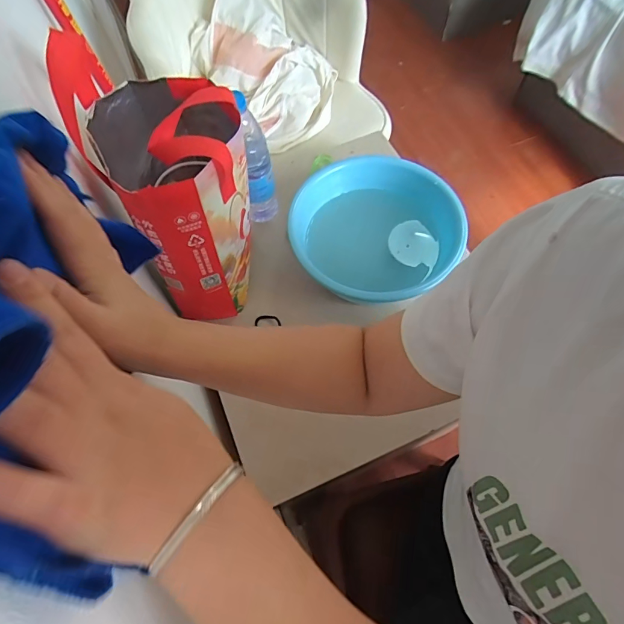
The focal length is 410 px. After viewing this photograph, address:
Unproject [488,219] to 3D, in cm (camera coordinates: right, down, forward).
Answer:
(62.6, -32.8, 144.5)

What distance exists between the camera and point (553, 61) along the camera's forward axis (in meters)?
1.323

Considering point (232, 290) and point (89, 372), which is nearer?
point (89, 372)

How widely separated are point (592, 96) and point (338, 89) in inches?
33.23

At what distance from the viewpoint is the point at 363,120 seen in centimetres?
101.5

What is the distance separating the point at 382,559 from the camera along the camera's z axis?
507 mm

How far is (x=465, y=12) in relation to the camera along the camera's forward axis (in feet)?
6.335

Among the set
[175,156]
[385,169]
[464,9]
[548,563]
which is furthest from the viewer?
[464,9]

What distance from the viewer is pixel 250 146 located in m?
0.567

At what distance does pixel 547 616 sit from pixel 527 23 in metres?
1.863

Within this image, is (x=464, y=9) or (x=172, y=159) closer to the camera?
(x=172, y=159)

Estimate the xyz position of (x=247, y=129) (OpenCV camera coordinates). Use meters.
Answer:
(-0.088, -0.250, 0.557)

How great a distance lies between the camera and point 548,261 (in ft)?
0.784

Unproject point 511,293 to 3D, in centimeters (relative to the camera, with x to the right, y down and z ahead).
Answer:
(12.6, -1.2, 25.7)

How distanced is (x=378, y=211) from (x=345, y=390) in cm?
38.4

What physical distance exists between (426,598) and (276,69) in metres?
0.994

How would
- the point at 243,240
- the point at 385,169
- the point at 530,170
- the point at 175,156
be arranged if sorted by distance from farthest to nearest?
the point at 530,170 → the point at 385,169 → the point at 243,240 → the point at 175,156

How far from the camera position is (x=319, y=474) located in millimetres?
533

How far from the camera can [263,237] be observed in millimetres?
715

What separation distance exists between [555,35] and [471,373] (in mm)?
1538

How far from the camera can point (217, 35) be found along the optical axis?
2.970 ft

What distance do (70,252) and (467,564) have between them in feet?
1.669
